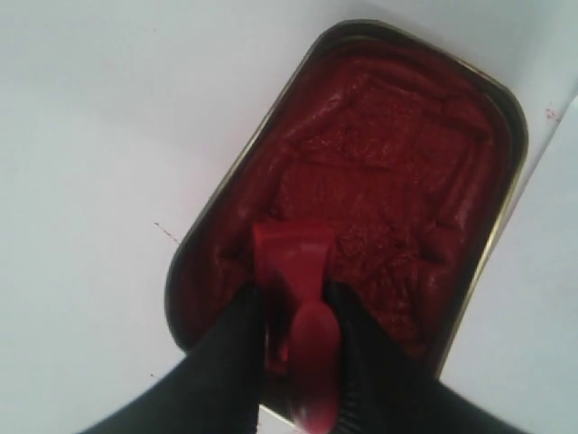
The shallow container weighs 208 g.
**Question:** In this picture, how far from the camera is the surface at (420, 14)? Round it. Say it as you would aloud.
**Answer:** eighteen centimetres

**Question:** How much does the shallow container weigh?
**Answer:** 208 g

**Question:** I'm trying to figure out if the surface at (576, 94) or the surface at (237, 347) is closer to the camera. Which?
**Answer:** the surface at (237, 347)

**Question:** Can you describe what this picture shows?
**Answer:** A blurry dark gripper with red parts at its end reaches over a shallow, round-cornered container with a wrinkled red inside and a gold-toned rim, resting on a white surface.

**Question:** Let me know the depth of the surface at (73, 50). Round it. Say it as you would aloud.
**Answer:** twenty centimetres

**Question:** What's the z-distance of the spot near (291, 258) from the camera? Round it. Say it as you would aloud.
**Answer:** eleven centimetres

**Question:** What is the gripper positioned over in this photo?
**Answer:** a shallow rounded container

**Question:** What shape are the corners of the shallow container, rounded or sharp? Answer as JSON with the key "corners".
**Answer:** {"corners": "rounded"}

